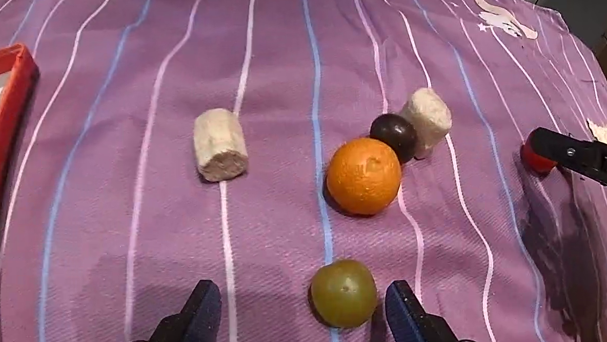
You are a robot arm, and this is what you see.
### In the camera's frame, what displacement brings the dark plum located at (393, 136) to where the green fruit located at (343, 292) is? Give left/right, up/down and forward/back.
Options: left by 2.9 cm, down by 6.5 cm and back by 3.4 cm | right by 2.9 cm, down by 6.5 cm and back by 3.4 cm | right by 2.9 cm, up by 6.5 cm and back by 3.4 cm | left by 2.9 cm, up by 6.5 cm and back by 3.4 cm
left by 2.9 cm, down by 6.5 cm and back by 3.4 cm

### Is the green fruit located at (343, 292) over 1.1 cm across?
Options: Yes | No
Yes

